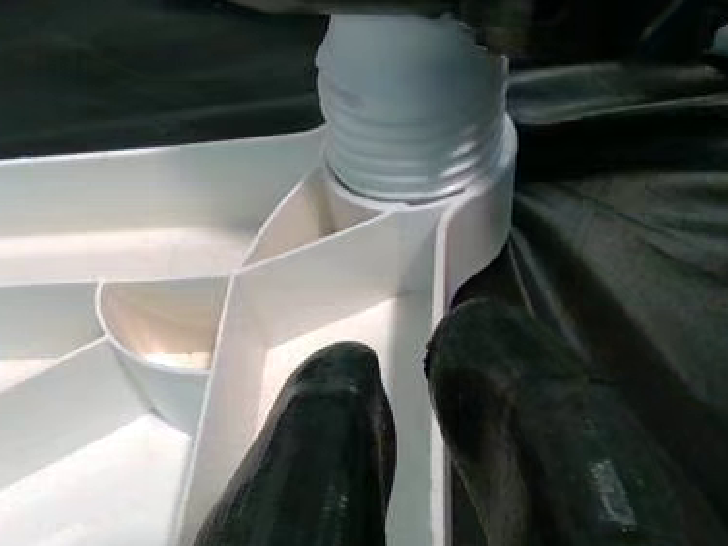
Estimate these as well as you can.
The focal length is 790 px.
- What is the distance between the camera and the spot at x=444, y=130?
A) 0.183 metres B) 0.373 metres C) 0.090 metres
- A
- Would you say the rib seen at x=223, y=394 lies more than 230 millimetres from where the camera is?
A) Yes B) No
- B
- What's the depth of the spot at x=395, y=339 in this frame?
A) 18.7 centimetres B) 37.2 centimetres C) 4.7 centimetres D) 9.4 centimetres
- A
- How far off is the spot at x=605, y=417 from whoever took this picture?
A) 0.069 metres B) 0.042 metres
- A
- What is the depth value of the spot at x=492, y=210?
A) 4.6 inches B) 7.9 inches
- B
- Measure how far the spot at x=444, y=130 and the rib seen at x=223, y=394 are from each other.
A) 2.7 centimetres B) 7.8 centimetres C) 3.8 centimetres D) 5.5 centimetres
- B
